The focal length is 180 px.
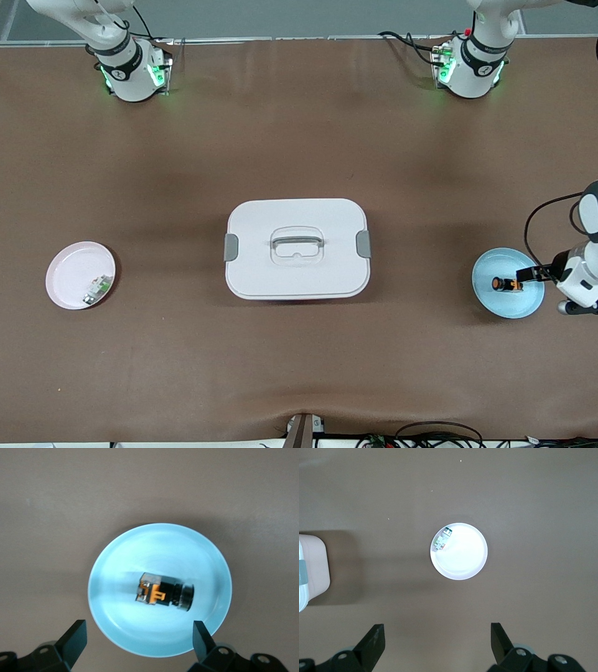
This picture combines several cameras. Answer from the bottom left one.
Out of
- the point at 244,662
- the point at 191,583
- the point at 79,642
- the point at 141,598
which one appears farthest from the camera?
the point at 191,583

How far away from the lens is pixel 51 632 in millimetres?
265

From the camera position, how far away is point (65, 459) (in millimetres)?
215

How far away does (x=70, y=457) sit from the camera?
0.705 ft

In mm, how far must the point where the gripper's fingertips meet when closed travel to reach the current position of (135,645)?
112

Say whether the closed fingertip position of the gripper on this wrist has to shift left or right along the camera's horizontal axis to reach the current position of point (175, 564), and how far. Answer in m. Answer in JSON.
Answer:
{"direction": "right", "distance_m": 0.042}

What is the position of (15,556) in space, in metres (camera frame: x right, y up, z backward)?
(-0.181, 0.007, -0.240)

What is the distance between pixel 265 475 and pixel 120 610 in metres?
0.26

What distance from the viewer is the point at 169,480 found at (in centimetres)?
22.3

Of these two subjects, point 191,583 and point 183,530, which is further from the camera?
point 191,583

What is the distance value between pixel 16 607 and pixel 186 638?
24.8cm

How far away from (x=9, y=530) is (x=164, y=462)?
21.5cm

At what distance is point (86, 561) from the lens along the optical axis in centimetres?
24.3

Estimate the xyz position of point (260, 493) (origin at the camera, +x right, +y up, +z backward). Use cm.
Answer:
(13.9, 8.7, -22.8)

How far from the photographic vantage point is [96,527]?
9.18 inches

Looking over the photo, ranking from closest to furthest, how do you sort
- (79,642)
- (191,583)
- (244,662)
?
(244,662) < (79,642) < (191,583)

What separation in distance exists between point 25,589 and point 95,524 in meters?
0.14

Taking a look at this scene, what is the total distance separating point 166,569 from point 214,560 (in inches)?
2.50

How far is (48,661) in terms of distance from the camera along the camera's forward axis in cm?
9.3

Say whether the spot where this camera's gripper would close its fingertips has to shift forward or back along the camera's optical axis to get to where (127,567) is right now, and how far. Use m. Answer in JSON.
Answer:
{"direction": "forward", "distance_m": 0.076}

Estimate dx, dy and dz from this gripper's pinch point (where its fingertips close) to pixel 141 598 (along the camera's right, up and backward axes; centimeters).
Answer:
(-0.1, 1.8, -5.3)

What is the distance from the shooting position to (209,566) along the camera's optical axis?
0.783 feet

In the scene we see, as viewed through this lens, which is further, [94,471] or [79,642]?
[94,471]

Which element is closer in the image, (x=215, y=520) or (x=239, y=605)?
(x=215, y=520)

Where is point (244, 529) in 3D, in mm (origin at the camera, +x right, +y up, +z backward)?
(123, 43, -238)

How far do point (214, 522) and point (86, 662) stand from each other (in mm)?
280

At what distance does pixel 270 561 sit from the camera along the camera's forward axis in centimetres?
24.8
